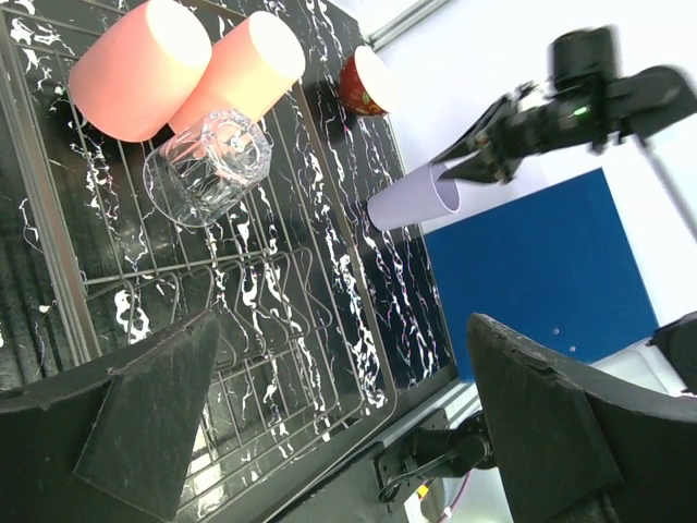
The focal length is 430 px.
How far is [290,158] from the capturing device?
0.57 meters

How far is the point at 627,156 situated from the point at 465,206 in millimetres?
283

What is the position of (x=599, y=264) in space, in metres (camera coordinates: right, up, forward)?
(0.372, 0.002, 0.628)

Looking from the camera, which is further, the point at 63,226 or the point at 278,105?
the point at 278,105

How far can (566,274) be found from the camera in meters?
0.66

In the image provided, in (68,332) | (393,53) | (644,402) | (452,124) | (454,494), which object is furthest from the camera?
(393,53)

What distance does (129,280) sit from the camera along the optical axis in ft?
1.18

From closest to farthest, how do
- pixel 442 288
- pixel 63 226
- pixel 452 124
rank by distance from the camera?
pixel 63 226
pixel 442 288
pixel 452 124

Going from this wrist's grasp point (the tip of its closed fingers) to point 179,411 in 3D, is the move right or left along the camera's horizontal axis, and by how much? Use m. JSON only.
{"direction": "left", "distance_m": 0.044}

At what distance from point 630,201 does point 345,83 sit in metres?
0.51

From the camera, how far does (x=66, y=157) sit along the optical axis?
0.35m

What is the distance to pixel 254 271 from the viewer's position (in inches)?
18.59

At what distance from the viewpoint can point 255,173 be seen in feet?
1.17

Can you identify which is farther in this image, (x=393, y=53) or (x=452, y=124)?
(x=393, y=53)

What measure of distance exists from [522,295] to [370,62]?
461 mm

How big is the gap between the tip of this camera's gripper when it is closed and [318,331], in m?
0.38

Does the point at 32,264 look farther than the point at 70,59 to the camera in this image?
No

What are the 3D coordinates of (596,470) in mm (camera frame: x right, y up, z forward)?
(44, -36, 74)

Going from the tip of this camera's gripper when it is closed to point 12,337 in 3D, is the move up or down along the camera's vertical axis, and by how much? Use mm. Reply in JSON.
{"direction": "down", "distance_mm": 30}

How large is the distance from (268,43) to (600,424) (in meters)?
0.36

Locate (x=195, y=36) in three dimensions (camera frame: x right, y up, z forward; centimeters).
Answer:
(-11.7, 17.3, 31.8)

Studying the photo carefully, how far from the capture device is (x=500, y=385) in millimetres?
119

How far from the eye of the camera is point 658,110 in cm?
41.8

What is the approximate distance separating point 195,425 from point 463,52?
0.89 meters

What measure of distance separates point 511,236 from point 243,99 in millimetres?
508

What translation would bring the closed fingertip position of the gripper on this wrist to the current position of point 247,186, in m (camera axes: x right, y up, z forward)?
(-0.083, 0.085, 0.204)

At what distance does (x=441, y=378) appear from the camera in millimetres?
726
